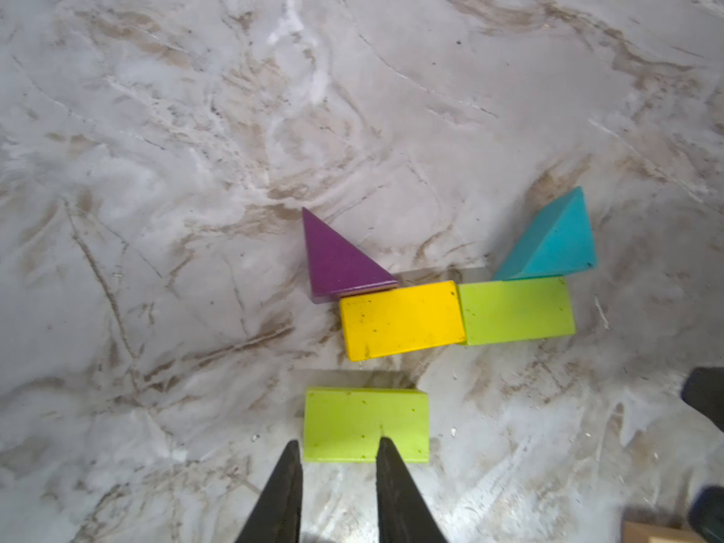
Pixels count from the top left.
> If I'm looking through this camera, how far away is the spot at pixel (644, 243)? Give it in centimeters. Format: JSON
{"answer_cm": 20.3}
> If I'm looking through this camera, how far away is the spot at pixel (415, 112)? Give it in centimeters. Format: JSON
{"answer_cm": 19.6}
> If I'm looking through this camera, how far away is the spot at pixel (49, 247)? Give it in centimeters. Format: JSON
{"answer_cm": 14.8}
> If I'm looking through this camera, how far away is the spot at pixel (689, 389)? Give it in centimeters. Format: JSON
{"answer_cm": 12.9}
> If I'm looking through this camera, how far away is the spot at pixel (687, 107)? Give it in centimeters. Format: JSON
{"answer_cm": 22.8}
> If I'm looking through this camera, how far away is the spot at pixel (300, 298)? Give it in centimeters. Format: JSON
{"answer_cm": 16.3}
